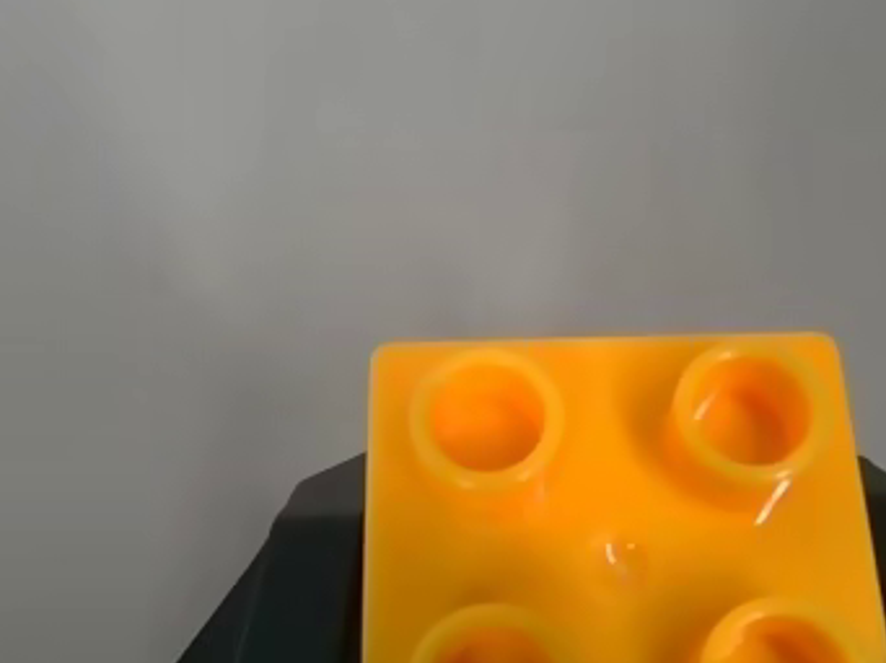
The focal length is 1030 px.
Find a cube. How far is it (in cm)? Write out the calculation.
Position in the image: (617, 589)
Edge pixels: (366, 593), (879, 586)
Apparent size = √((879 - 366)² + (593 - 586)²) = 513 px
True size ≈ 3.4 cm
Depth = focal length × true size / apparent size = 1030 × 3.4 / 513 = 6.8 cm
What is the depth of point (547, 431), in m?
0.070
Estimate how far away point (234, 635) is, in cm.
6.8
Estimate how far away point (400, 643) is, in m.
0.067
